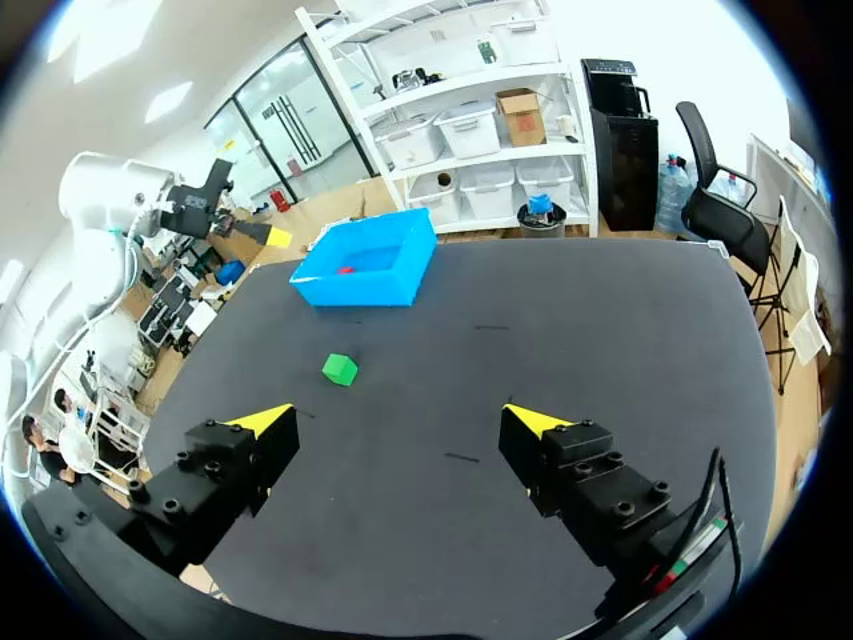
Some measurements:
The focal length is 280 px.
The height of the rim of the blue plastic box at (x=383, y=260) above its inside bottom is 7 cm.
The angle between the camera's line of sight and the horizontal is 45°.
